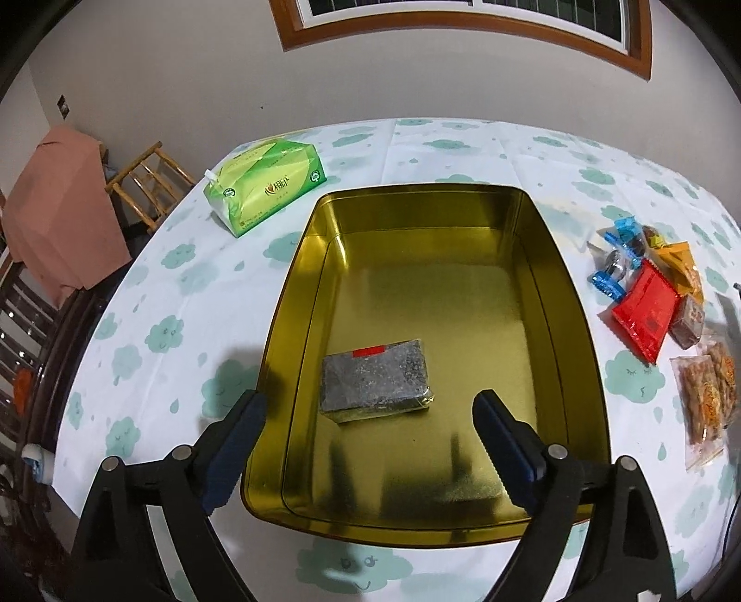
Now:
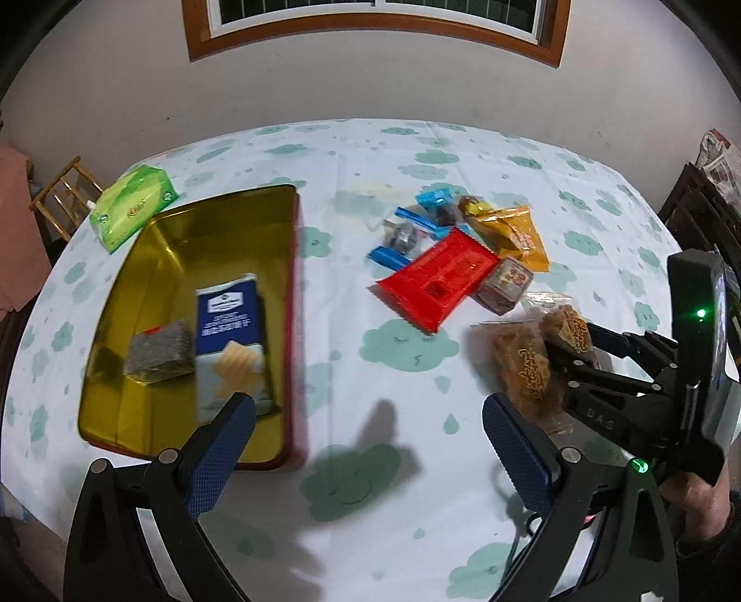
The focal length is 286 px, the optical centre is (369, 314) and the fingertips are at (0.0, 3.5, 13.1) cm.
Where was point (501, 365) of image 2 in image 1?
[691, 396]
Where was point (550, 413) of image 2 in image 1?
[717, 438]
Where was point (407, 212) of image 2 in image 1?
[614, 238]
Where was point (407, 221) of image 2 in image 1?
[617, 248]
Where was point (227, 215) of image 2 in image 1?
[433, 209]
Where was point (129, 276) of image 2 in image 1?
[300, 270]
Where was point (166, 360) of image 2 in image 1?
[405, 397]
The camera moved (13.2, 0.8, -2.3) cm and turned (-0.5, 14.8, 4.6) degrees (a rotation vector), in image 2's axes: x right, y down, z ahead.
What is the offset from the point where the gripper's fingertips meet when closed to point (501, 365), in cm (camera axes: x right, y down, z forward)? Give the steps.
In image 1: (691, 396)
Lens distortion: too large to triangulate
Depth ≈ 18.9 cm
Right of the camera ≈ 9.5 cm
Down from the camera ≈ 3.6 cm
Offset = (right, down, depth) − fingertips = (9.5, 3.6, 18.9) − (0.0, 3.5, 13.1) = (9.5, 0.1, 5.8) cm
Would the fingertips close on that exact spot? no
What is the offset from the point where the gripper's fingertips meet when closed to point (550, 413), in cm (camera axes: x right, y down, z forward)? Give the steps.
In image 1: (717, 438)
Lens distortion: too large to triangulate
Depth ≈ 16.1 cm
Right of the camera ≈ 12.6 cm
Down from the camera ≈ 6.9 cm
Offset = (right, down, depth) − fingertips = (12.6, 6.9, 16.1) − (0.0, 3.5, 13.1) = (12.6, 3.4, 3.0) cm
Would the fingertips close on that exact spot? no
